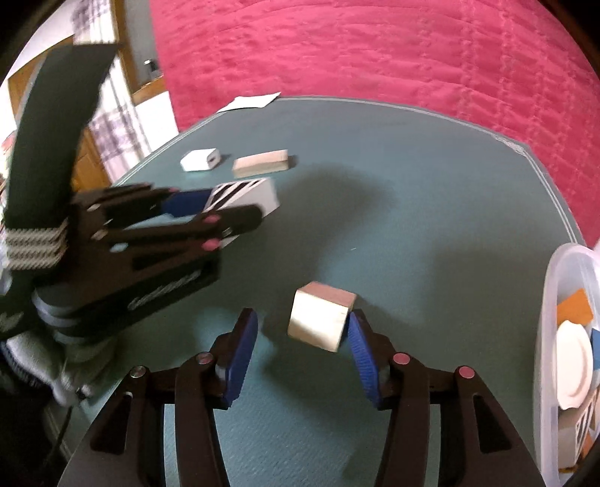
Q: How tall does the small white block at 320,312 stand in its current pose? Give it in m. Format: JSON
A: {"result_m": 0.021}
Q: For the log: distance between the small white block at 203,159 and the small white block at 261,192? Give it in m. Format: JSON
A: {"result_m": 0.162}
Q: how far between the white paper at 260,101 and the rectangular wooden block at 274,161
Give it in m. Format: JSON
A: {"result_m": 0.387}
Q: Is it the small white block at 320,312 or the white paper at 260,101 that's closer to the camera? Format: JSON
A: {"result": "small white block"}
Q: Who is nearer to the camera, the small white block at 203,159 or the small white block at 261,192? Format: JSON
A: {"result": "small white block at 261,192"}
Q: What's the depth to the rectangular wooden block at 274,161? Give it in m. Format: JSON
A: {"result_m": 0.234}
